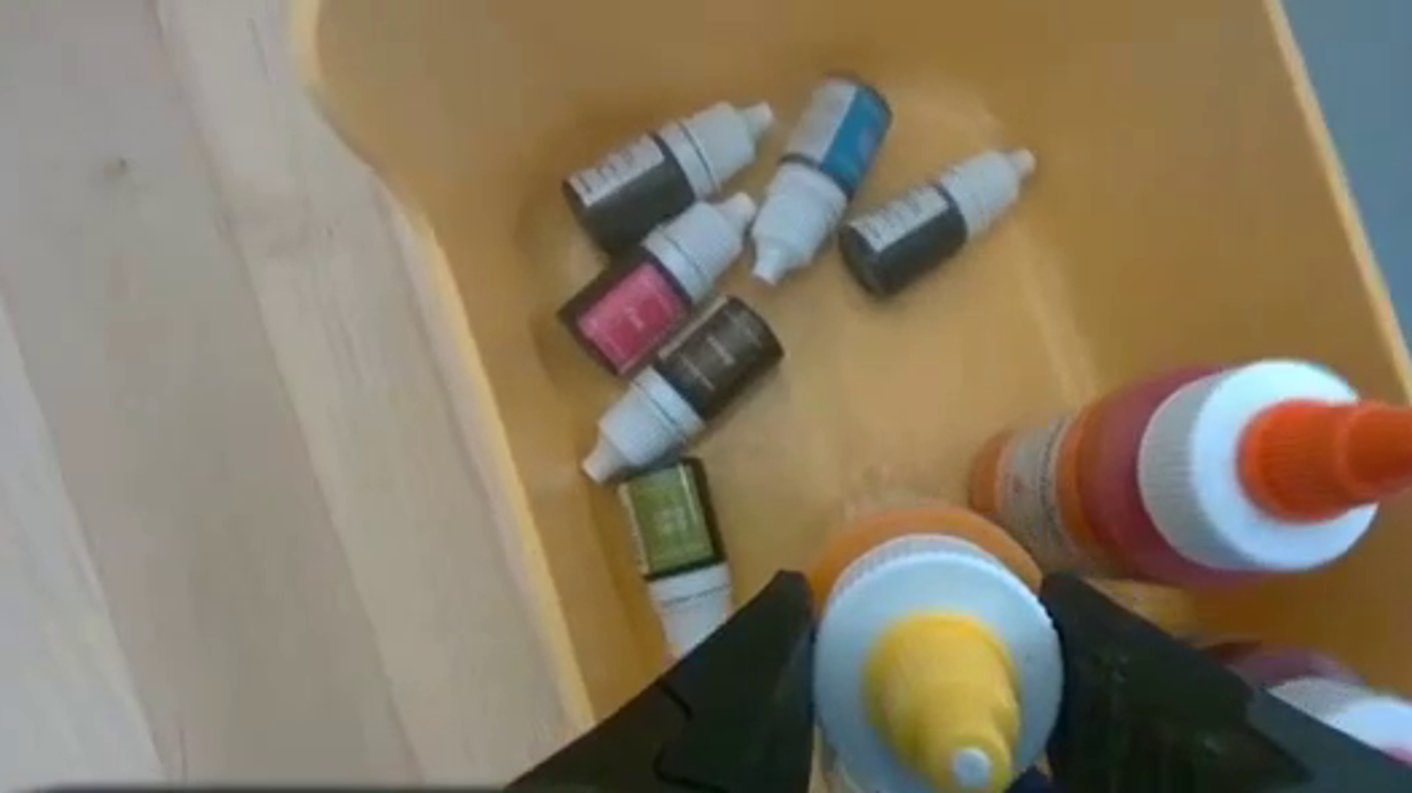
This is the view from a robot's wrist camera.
> Edge to edge, how wide is the white-capped vial near [914, 231] (cm)? Just the number.
1.5
> need distance the white-capped vial near [914, 231] to the white cap near [692, 593]
Report lengths in cm. Just the number.
9.1
